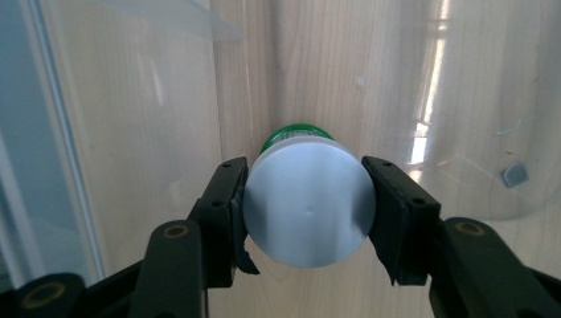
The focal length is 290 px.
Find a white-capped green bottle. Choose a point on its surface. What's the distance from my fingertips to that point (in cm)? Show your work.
Where the fingertips would meet: at (302, 175), depth ≈ 11.2 cm
White-capped green bottle: at (307, 195), depth ≈ 8.4 cm
Forward = object depth - fingertip depth = 8.4 - 11.2 = -2.8 cm
Right of the fingertips ≈ -0.1 cm
Down from the fingertips ≈ 0.4 cm
Total distance = √(forward² + right² + down²) = √((-2.8)² + (-0.1)² + 0.4²) = 2.8 cm
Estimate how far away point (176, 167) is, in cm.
15.2
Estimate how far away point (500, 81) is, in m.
0.13
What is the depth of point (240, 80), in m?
0.14
